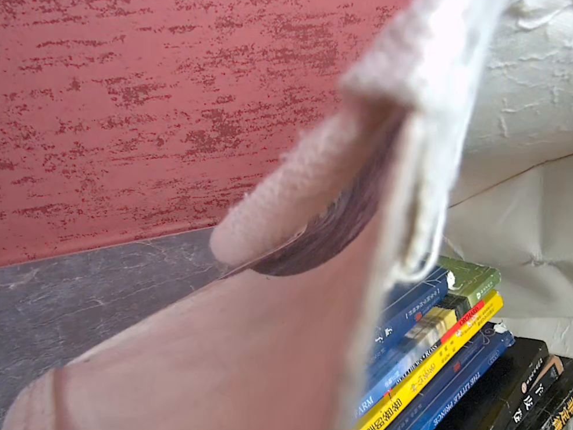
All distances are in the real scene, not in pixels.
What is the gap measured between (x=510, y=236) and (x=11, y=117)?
492 millimetres

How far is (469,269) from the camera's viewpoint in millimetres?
283

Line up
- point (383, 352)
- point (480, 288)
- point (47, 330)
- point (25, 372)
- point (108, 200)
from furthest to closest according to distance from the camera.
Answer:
point (108, 200), point (47, 330), point (25, 372), point (480, 288), point (383, 352)

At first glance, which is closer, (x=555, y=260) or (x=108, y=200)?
(x=555, y=260)

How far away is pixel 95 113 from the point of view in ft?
1.486

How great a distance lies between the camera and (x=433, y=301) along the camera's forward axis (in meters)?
0.254

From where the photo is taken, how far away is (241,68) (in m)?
0.462

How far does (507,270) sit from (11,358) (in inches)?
18.20

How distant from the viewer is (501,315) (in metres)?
0.313

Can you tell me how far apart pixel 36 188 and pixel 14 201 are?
0.033 m

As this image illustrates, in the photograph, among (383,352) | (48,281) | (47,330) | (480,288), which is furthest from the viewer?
(48,281)

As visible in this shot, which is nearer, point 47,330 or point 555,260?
point 555,260

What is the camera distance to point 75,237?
1.733 ft

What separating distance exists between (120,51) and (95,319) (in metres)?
0.264

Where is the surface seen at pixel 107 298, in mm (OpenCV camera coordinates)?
(-201, 90, 444)

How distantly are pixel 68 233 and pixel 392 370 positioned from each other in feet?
1.526

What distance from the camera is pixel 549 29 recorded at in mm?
125

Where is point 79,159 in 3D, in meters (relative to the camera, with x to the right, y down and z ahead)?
(-0.241, -0.058, 0.476)

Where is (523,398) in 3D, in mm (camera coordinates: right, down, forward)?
(156, 113, 241)

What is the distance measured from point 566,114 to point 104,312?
437mm

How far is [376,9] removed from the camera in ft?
1.507

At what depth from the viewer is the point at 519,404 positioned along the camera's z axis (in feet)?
0.782
